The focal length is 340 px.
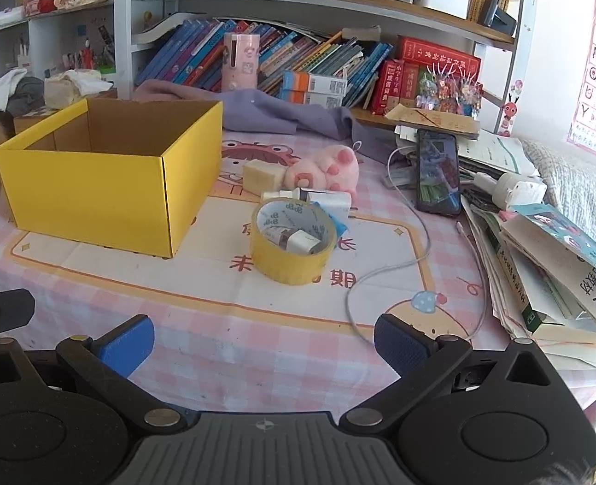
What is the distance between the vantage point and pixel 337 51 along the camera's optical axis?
72.2cm

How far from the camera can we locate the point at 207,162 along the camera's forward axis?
43.2 cm

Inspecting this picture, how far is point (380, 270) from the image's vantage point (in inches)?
14.99

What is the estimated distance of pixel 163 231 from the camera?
32.7 cm

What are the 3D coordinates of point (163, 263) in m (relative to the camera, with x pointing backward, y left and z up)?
(-0.342, 0.141, -0.022)

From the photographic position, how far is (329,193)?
0.422 meters

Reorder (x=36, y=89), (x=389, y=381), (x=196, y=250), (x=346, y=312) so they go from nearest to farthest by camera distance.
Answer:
(x=389, y=381) → (x=346, y=312) → (x=196, y=250) → (x=36, y=89)

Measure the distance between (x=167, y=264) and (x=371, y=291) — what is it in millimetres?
215

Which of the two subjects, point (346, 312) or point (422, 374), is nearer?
point (422, 374)

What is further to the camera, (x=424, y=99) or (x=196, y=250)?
(x=424, y=99)

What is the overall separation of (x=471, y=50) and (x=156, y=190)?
0.990 metres

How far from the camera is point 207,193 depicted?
1.501 feet

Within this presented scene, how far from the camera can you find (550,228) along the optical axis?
0.331 meters

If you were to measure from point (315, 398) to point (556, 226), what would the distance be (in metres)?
0.353

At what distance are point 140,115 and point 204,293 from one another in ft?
1.035

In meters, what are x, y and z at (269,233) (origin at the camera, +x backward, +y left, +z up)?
(-0.391, 0.032, 0.011)

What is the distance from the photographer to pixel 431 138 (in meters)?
0.550

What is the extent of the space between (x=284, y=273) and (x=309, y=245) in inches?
1.71

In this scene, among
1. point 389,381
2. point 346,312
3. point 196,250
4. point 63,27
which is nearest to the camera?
point 389,381

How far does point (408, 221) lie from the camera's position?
1.573 feet

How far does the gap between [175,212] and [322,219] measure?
0.155 meters

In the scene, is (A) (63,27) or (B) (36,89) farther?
(A) (63,27)

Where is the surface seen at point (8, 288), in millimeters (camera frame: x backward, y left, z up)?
(-290, 332, -57)
